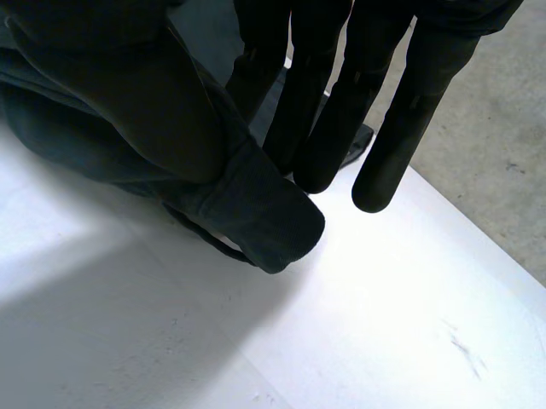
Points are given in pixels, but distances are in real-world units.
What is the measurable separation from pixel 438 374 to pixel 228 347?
160mm

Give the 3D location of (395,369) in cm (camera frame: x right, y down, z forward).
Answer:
(7.6, 10.2, 20.3)

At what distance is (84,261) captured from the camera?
0.140m

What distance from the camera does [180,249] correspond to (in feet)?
0.571

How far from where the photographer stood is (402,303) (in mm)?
258

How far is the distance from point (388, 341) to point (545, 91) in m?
0.499

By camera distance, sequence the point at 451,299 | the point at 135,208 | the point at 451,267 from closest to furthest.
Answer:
the point at 135,208 < the point at 451,299 < the point at 451,267

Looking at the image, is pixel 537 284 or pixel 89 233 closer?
pixel 89 233

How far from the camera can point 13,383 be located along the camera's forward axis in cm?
10.2

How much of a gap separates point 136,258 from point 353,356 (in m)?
0.131

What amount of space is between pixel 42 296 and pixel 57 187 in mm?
58

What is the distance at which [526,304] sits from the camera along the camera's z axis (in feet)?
1.429

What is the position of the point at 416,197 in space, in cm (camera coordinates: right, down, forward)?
(21.3, -0.7, 48.6)

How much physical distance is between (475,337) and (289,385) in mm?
217

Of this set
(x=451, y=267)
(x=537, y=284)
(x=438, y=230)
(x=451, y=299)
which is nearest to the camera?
(x=451, y=299)

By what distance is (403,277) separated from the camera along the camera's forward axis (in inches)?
11.37

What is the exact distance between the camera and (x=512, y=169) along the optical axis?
1.766ft

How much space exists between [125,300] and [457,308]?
294mm

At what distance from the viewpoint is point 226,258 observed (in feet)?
0.615

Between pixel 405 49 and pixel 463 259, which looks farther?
pixel 405 49

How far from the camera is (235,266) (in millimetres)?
188

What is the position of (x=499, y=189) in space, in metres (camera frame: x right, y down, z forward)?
(0.382, -0.020, 0.555)

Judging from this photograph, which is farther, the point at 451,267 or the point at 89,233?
the point at 451,267
